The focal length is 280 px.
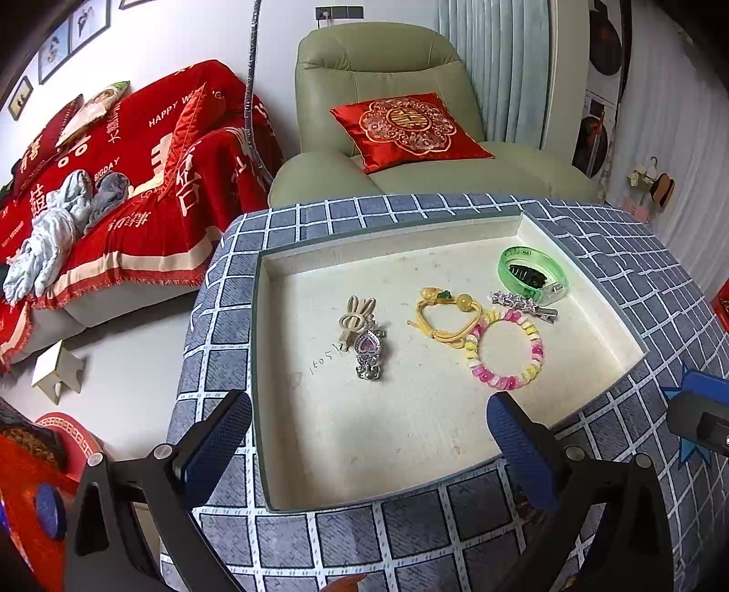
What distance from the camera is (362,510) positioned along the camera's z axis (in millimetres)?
131

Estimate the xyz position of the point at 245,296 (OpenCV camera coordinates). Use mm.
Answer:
(-114, -14, 245)

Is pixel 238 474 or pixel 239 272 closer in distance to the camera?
pixel 238 474

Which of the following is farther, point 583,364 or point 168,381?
point 168,381

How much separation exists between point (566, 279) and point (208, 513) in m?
0.351

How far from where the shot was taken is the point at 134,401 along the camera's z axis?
738 mm

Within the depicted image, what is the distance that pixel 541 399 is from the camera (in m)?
0.165

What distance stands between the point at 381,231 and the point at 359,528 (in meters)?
0.237

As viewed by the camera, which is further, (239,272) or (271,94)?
(271,94)

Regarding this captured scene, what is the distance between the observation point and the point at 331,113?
83.3cm

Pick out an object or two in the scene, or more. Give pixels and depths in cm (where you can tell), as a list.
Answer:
- cream-lined tray (392, 438): 15.8 cm
- pink-yellow bead bracelet (506, 348)
- red-covered sofa (144, 155)
- yellow cord bracelet (449, 316)
- rabbit clip (355, 316): 21.5 cm
- silver heart brooch (369, 354): 18.8 cm

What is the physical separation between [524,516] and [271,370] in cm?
19.4

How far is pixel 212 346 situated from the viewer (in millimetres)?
206

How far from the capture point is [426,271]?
25.5cm

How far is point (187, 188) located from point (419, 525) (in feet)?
2.610

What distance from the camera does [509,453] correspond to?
83mm

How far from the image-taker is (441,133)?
2.373ft

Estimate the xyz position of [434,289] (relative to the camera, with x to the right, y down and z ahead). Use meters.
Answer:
(0.054, -0.018, 0.227)
